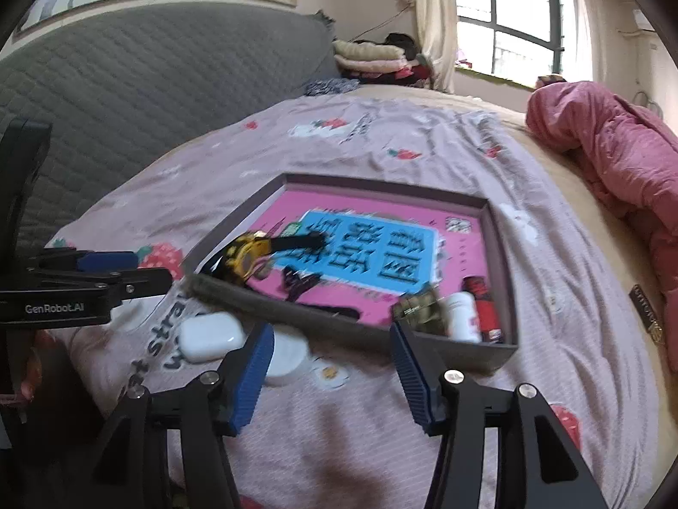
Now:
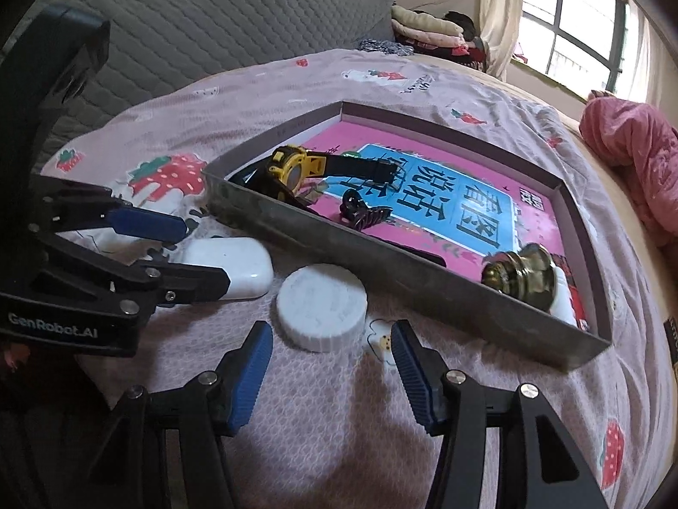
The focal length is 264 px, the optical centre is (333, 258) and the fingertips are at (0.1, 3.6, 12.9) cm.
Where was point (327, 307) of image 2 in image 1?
[279, 354]
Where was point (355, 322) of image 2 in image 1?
[299, 363]
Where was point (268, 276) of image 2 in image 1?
[240, 338]
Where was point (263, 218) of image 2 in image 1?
[229, 297]
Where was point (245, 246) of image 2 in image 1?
[221, 318]
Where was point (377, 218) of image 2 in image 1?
[310, 284]
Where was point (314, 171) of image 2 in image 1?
[262, 252]
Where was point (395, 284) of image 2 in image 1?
[328, 332]
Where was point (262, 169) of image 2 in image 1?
[223, 261]
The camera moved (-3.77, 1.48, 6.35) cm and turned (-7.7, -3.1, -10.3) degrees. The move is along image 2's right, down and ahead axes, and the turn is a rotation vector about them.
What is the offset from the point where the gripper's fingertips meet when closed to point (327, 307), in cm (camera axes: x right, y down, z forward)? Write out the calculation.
Same point in image 1: (279, 354)
Lens distortion: too large to triangulate
Depth ~ 13.7 cm
Right of the camera = (x - centre x) * depth / focal length = (327 - 333) * 13.7 / 264 = -0.3 cm
Down from the camera = (y - centre y) * depth / focal length = (307 - 258) * 13.7 / 264 = 2.5 cm
Offset = (right, down, depth) - fingertips = (-0.3, 2.5, 13.7) - (0.1, 3.6, 12.9) = (-0.4, -1.1, 0.8) cm
Between the fingers? maybe
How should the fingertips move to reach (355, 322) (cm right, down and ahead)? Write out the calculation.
Same point in image 1: (299, 363)
Lens distortion: too large to triangulate
Depth ~ 13.2 cm
Right of the camera = (x - centre x) * depth / focal length = (355 - 333) * 13.2 / 264 = 1.1 cm
Down from the camera = (y - centre y) * depth / focal length = (322 - 258) * 13.2 / 264 = 3.2 cm
Offset = (right, down, depth) - fingertips = (1.1, 3.2, 13.2) - (0.1, 3.6, 12.9) = (1.0, -0.4, 0.3) cm
Between the fingers? yes
